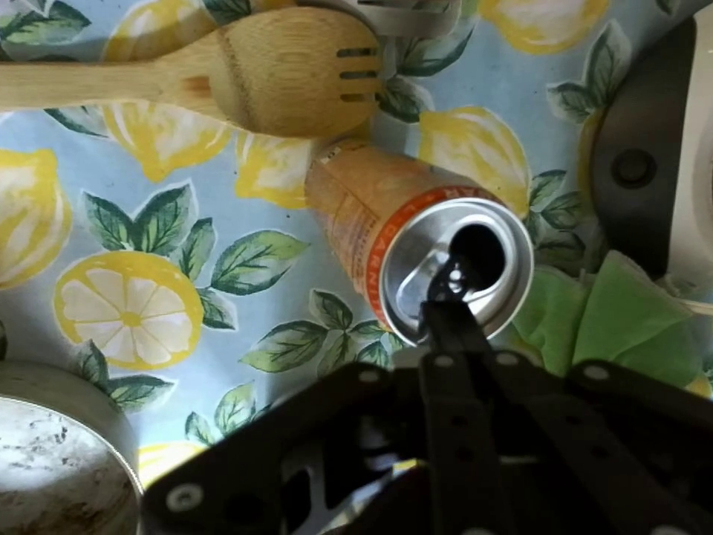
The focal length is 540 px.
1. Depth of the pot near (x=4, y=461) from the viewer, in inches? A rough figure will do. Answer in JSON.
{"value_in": 13}
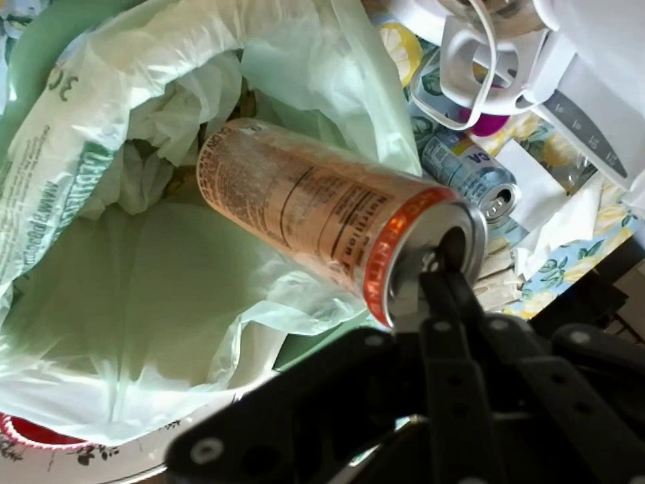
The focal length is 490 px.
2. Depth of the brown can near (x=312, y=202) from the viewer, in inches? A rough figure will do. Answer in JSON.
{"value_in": 7}
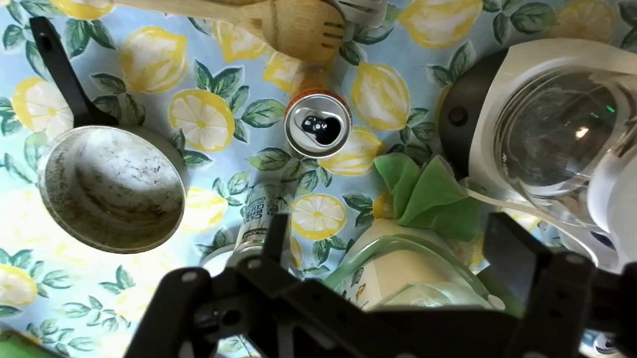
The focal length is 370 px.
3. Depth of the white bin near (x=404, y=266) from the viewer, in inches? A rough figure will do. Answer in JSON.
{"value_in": 14}
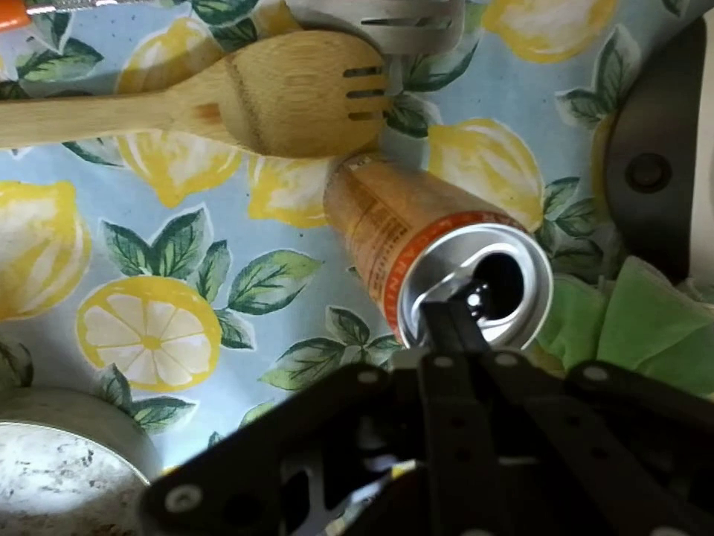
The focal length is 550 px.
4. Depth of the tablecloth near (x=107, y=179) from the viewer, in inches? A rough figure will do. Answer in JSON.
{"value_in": 11}
